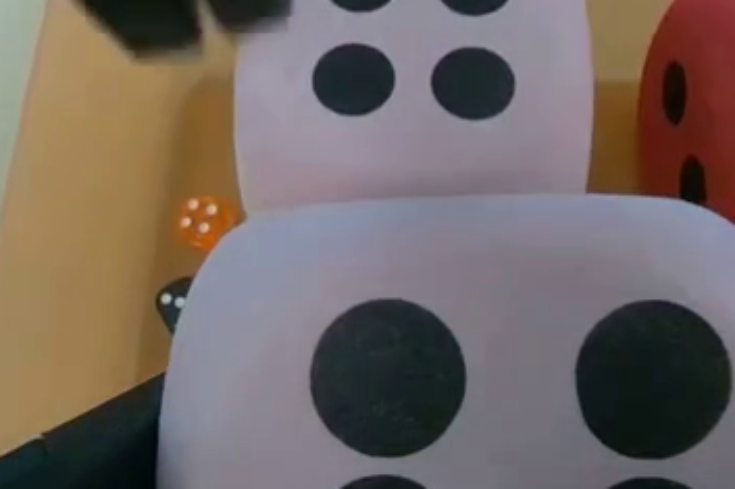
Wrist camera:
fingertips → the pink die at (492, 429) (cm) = 4
